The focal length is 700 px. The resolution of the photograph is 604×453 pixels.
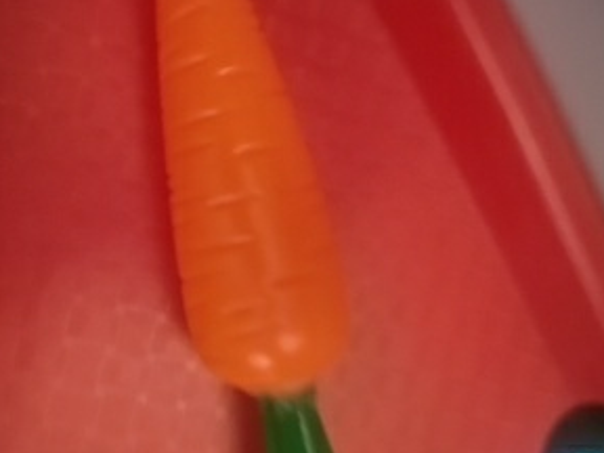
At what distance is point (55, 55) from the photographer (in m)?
0.142

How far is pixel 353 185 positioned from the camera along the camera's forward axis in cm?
15.7

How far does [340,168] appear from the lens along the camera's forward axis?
15.6 centimetres

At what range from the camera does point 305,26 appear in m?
0.152

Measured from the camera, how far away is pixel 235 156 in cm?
13.5

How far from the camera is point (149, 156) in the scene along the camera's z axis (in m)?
0.147

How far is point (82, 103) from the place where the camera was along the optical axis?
14.4cm

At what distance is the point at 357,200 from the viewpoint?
0.517 feet

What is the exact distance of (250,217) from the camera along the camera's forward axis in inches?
5.31

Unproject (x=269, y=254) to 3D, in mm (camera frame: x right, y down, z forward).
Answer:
(-6, 6, 135)
